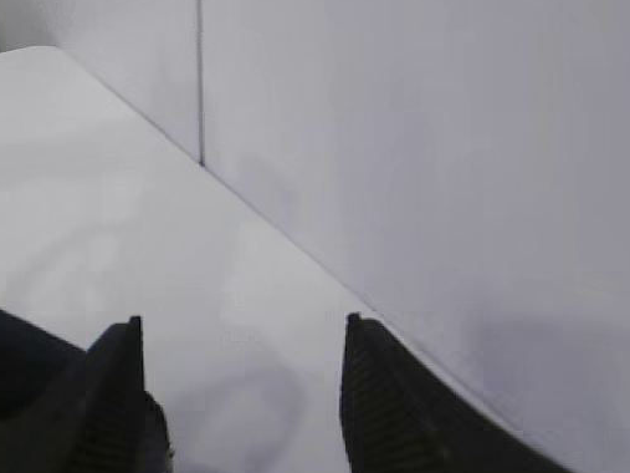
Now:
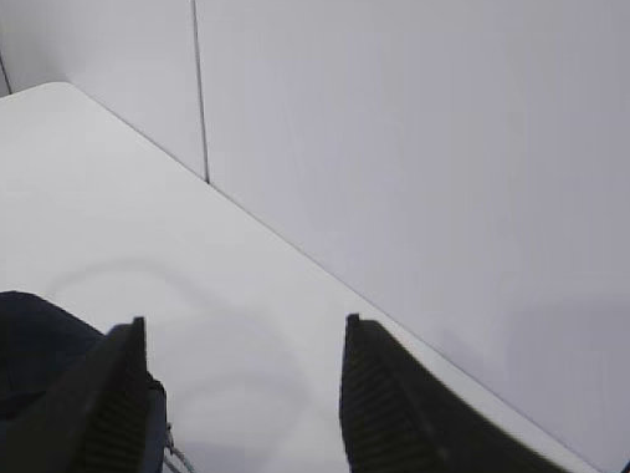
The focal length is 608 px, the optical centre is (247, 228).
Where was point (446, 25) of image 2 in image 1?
[495, 2]
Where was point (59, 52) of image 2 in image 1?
[50, 14]
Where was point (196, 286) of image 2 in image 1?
[181, 276]
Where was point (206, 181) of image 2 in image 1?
[200, 163]
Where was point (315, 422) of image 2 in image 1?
[302, 435]
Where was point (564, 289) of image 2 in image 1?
[598, 312]
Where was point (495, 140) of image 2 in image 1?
[537, 138]
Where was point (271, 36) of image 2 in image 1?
[287, 7]
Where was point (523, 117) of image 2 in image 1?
[575, 114]
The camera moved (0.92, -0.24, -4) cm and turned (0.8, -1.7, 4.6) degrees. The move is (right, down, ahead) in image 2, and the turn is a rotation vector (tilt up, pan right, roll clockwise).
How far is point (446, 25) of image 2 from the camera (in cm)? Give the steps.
In image 1: (495, 2)
Lens distortion: small
Without the rotation = (495, 2) rotated by (-0.8, 1.7, -4.6) degrees = (496, -11)
Shift in x = 496 − 446 = 50 px
Pixels from centre = 496 − 247 = 249 px
Depth = (focal length × move right − pixels from centre × move ahead) ÷ shift = (608 × 0.92 − 249 × (-4)) ÷ 50 = (559.36 − (-996)) ÷ 50 = 1555.36 ÷ 50 = 31.1 cm
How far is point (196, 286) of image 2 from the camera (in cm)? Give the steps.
In image 1: (181, 276)
Lens distortion: small
Without the rotation = (181, 276) rotated by (-0.8, 1.7, -4.6) degrees = (204, 289)
Shift in x = 204 − 196 = 8 px, too small to triangulate
Estimated depth ≈ 50.2 cm
